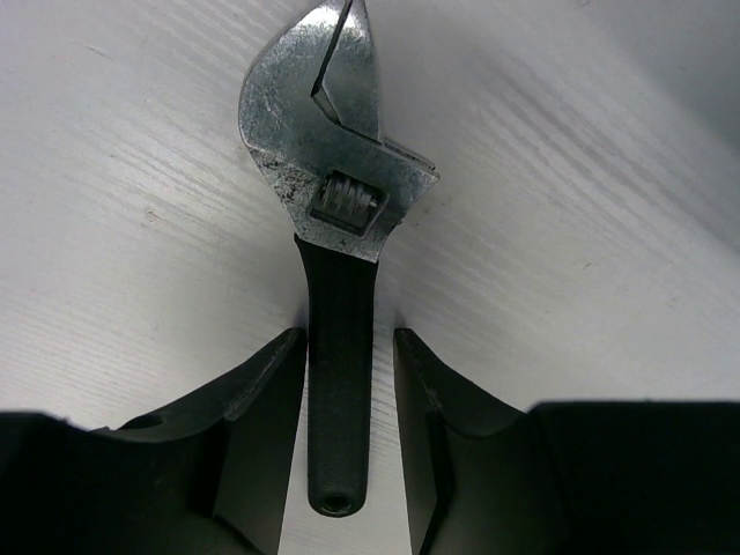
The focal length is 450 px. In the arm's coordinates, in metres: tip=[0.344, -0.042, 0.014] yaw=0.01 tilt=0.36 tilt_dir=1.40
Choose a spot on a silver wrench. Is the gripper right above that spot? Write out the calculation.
Silver wrench: pixel (345, 184)
Going straight down, the gripper lands at: (348, 336)
Gap right in the image ≈ 0.001 m
Gap up in the image ≈ 0.055 m
Image right, in the arm's axes = (cos(yaw), sin(yaw)) = (cos(0.01), sin(0.01)) = (1.000, 0.010)
Image up, in the arm's axes = (-sin(yaw), cos(yaw)) = (-0.010, 1.000)
Move = gap right · image right + gap up · image up = 0.001 · (1.000, 0.010) + 0.055 · (-0.010, 1.000) = (0.000, 0.055) m
New position = tip + move = (0.344, -0.042) + (0.000, 0.055) = (0.344, 0.013) m
Length of the move = √(0.000² + 0.055²) = 0.055 m
Lined up (within 0.02 m)? 0.055 ≥ 0.02, so no
